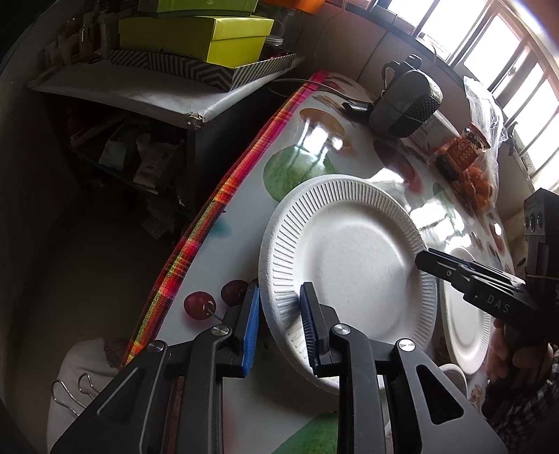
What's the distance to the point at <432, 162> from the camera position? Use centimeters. approximately 34.0 cm
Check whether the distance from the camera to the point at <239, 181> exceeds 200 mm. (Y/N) N
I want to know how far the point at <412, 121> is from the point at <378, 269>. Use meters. approximately 0.264 m
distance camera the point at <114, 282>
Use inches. approximately 22.2 in
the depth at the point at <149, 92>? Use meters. approximately 0.203 m
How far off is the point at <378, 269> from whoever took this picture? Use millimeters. approximately 162 mm
